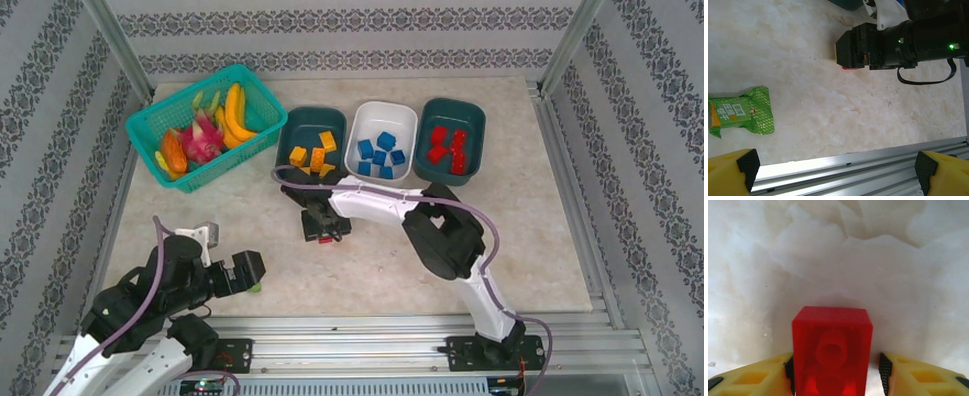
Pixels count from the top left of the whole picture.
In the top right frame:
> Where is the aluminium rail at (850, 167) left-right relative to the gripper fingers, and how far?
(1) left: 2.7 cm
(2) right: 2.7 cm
(2) right: 2.7 cm
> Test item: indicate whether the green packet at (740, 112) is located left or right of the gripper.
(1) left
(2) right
(1) left
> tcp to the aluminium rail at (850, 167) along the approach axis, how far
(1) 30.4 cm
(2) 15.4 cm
(2) 15.4 cm
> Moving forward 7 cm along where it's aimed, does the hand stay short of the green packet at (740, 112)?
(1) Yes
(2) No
(1) Yes
